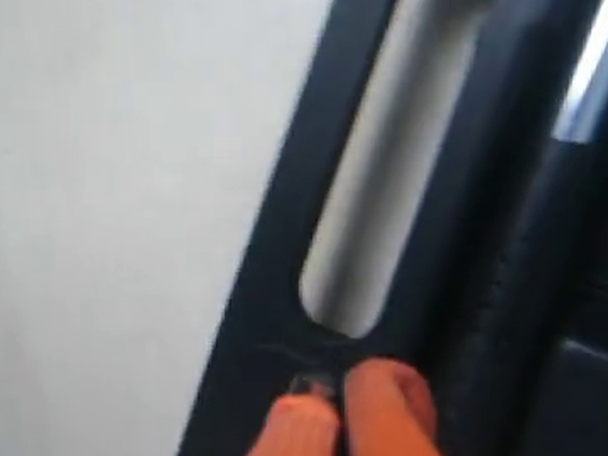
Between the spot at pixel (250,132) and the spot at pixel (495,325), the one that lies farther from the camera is the spot at pixel (250,132).
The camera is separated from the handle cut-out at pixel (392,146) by 20.2 centimetres.
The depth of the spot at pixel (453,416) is 17.0 centimetres.
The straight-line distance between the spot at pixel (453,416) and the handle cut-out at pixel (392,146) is 6.8 centimetres.
